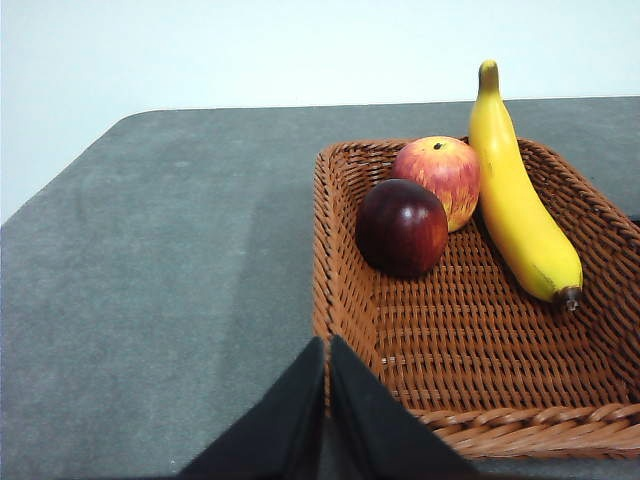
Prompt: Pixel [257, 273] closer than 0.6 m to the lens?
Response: Yes.

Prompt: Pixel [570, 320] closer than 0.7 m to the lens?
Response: Yes.

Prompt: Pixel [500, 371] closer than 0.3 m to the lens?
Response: Yes.

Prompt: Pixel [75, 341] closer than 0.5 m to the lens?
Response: Yes.

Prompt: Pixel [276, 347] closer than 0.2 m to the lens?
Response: No.

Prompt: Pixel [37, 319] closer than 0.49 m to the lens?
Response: Yes.

